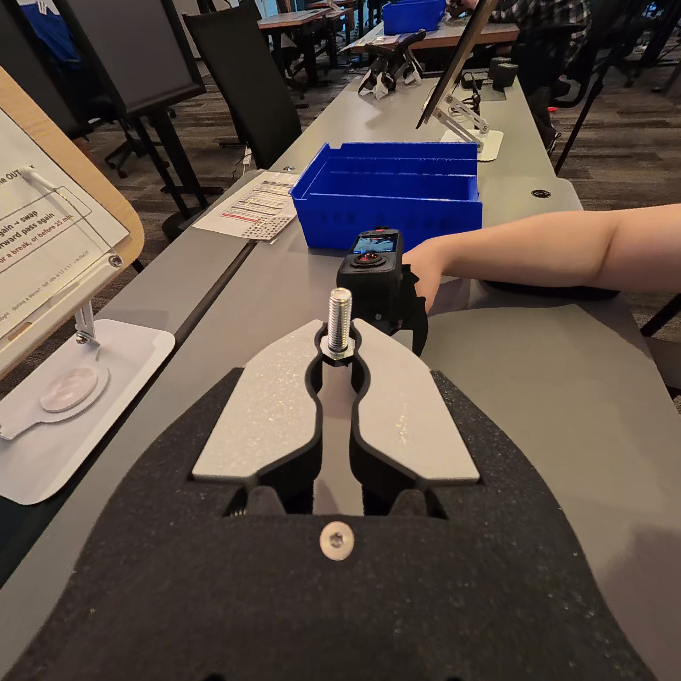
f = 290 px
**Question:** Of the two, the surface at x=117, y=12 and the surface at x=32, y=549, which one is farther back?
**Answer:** The surface at x=117, y=12.

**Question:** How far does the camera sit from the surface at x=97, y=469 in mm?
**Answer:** 299 mm.

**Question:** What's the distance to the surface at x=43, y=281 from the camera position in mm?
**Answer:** 252 mm.

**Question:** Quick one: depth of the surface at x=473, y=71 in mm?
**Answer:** 1341 mm.

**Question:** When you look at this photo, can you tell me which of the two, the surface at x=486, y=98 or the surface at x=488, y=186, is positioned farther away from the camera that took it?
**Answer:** The surface at x=486, y=98.

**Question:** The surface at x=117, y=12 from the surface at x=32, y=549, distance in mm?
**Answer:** 934 mm.

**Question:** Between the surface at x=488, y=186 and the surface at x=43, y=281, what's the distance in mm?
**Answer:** 743 mm.

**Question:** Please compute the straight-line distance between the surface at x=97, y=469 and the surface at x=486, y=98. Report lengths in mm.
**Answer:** 1573 mm.

